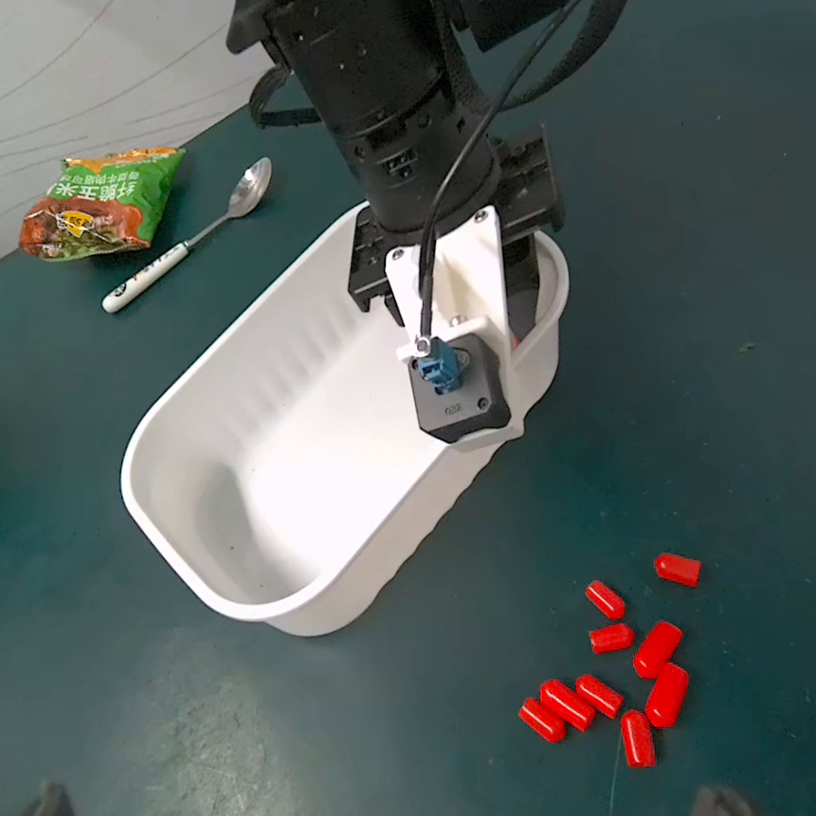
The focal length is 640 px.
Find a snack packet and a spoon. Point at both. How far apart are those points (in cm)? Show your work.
Snack packet: pixel (100, 208), depth ≈ 57.1 cm
Spoon: pixel (258, 175), depth ≈ 57.6 cm
Offset across the image ≈ 14.3 cm
Depth offset = 57.6 - 57.1 = 0.5 cm
Straight-line distance = √(offset across the image² + depth offset²) = √(14.3² + 0.5²) = 14.3 cm
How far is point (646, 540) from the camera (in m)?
0.32
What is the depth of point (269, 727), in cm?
32.8
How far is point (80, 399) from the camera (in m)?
0.51
